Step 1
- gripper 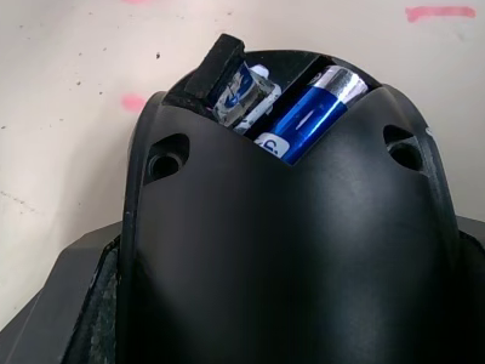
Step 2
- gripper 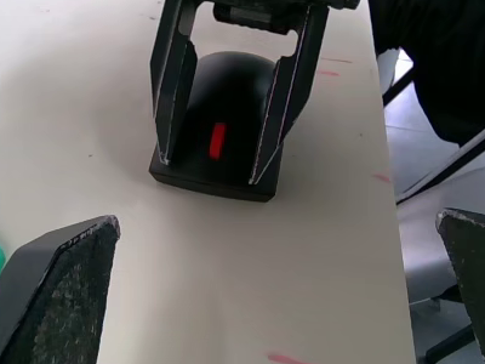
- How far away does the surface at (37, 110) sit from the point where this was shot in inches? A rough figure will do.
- 10 inches
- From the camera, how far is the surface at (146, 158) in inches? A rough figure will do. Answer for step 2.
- 9 inches
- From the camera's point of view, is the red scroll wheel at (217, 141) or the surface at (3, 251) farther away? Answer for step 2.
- The red scroll wheel at (217, 141)
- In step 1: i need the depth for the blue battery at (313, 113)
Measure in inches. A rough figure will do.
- 4 inches
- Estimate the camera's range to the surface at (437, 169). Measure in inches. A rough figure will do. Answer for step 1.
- 3 inches
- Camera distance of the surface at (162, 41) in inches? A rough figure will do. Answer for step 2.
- 8 inches
